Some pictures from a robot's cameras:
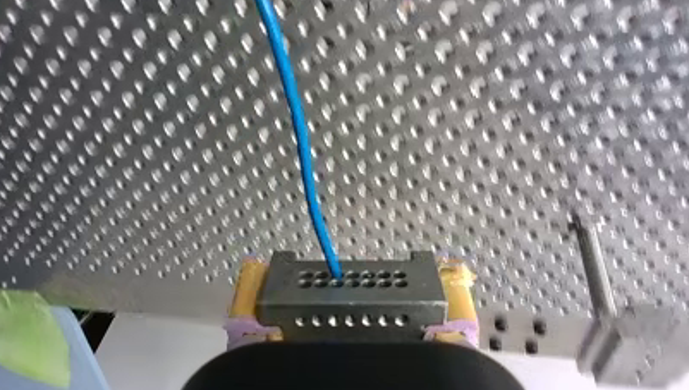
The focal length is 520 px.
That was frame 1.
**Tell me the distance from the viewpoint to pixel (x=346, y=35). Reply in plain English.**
Measured from the camera, pixel (x=346, y=35) is 259 mm away.

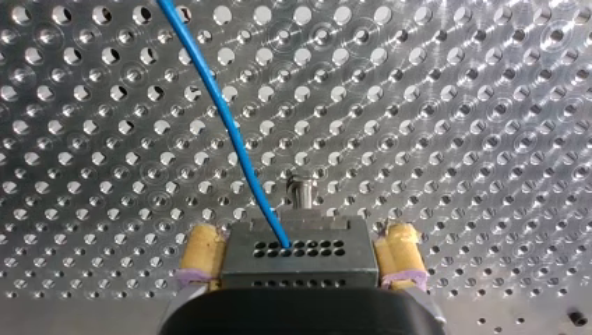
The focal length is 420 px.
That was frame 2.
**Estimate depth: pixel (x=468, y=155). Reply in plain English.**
The distance from the camera to pixel (x=468, y=155) is 249 mm.

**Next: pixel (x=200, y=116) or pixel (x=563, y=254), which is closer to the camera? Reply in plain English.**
Measured from the camera, the closer of pixel (x=200, y=116) and pixel (x=563, y=254) is pixel (x=200, y=116).

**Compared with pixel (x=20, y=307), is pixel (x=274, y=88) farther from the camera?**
no

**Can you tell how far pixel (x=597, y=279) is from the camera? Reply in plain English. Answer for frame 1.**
The distance from the camera to pixel (x=597, y=279) is 301 mm.

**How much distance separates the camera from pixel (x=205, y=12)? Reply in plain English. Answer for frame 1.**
From where the picture was taken, pixel (x=205, y=12) is about 262 mm away.

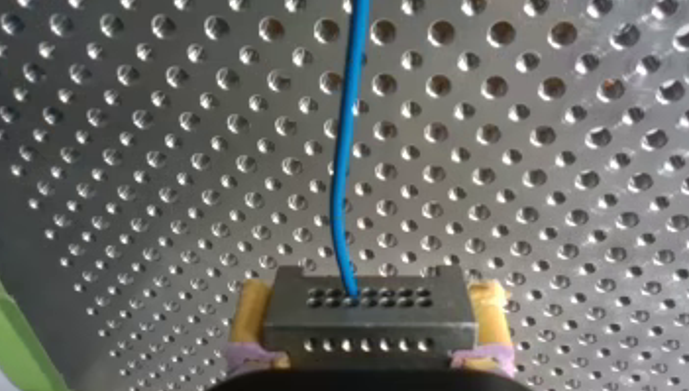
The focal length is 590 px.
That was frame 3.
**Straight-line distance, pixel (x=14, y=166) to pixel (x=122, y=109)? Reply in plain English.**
The 3D distance between pixel (x=14, y=166) and pixel (x=122, y=109) comes to 70 mm.

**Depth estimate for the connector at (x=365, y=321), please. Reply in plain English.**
The distance from the camera to the connector at (x=365, y=321) is 111 mm.

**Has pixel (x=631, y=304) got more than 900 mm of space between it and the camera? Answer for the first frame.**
no

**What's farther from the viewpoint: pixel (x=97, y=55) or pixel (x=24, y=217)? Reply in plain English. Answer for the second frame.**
Between pixel (x=97, y=55) and pixel (x=24, y=217), the one lying at greater depth is pixel (x=24, y=217).

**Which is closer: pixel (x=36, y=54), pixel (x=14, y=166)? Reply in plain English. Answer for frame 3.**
When pixel (x=36, y=54) and pixel (x=14, y=166) are compared by distance to the camera, the closer is pixel (x=36, y=54).

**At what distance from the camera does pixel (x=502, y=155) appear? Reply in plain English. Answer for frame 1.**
Pixel (x=502, y=155) sits 295 mm from the camera.

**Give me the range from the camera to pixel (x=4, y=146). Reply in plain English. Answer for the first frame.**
Pixel (x=4, y=146) sits 347 mm from the camera.

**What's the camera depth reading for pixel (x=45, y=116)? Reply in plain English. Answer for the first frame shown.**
From the lens, pixel (x=45, y=116) is about 324 mm away.

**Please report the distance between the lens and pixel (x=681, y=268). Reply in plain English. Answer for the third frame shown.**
Looking through the camera, pixel (x=681, y=268) is about 254 mm away.

